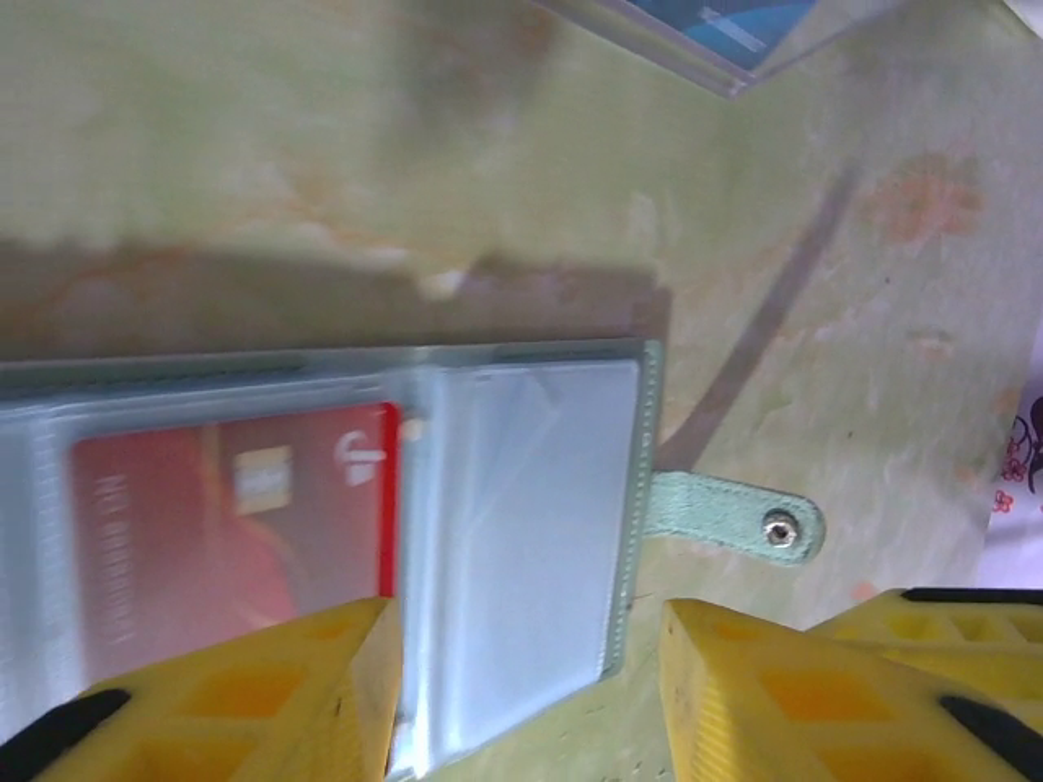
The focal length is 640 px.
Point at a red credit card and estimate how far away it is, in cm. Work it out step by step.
Pixel: (222, 530)
Endpoints: (76, 560), (396, 520)
Span in pixels = √((396 - 76)² + (560 - 520)²) = 322 px
Real span ≈ 5.3 cm
Distance from the camera = focal length · real span / span in pixels = 640 · 5.3 / 322 = 10.5 cm
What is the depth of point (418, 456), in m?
0.127
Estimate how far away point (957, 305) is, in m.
0.365
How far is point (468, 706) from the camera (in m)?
0.153
